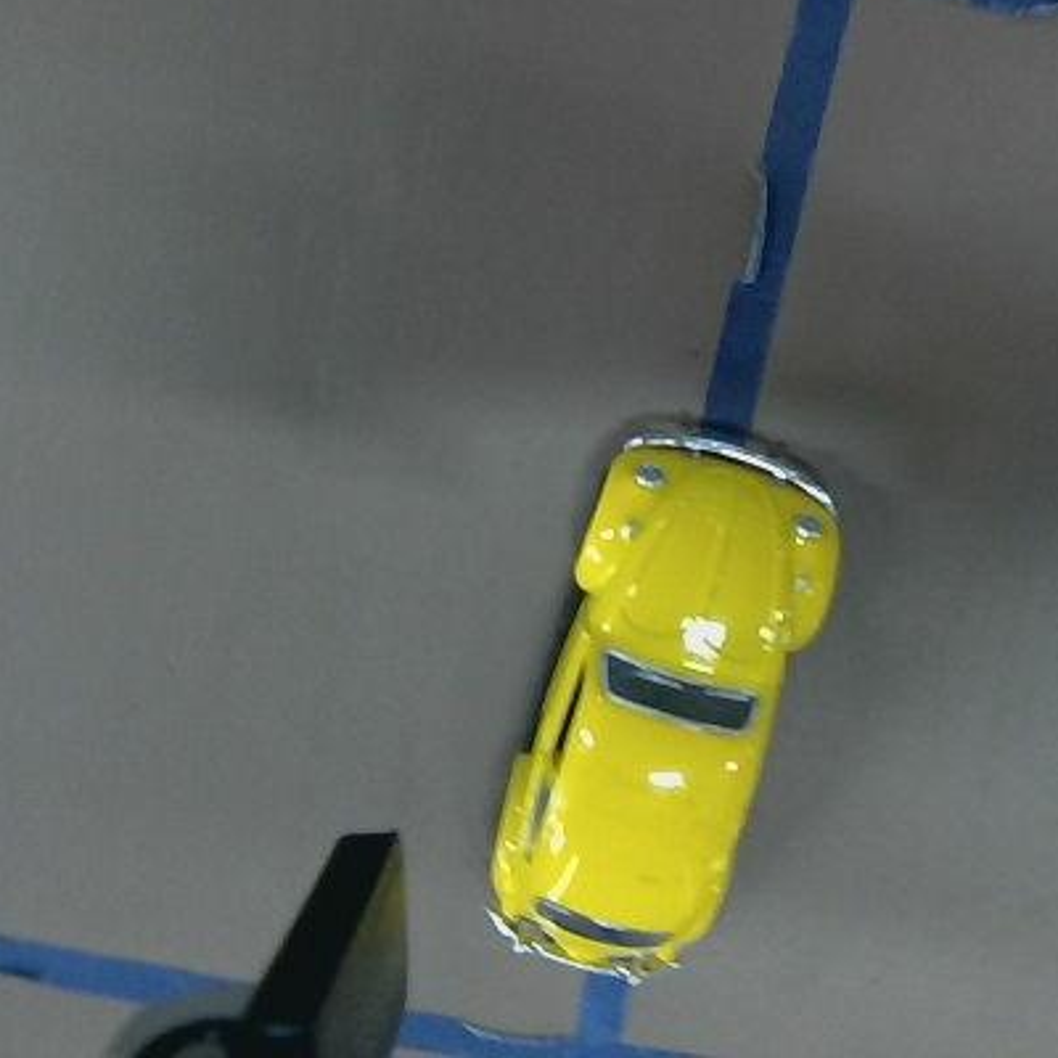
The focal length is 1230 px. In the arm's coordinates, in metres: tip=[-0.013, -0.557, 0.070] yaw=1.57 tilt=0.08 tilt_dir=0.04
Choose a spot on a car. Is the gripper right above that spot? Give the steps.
Car: at (710, 556)
Spot straight below the gripper: (730, 682)
Gap right in the picture ≈ -0.003 m
Gap up in the picture ≈ 0.021 m
Picture right, in the arm's axes = (cos(yaw), sin(yaw)) = (cos(1.57), sin(1.57)) = (0.001, 1.000)
Picture up, in the arm's axes = (-sin(yaw), cos(yaw)) = (-1.000, 0.001)
Move = gap right * picture right + gap up * picture up = -0.003 * (0.001, 1.000) + 0.021 * (-1.000, 0.001) = (-0.021, -0.003) m
Target = tip + move = (-0.013, -0.557) + (-0.021, -0.003) = (-0.034, -0.560) m
Distance to move = sqrt((-0.021)^2 + (-0.003)^2) = 0.021 m
Lined up (within 0.02 m)? 0.021 >= 0.02, so no
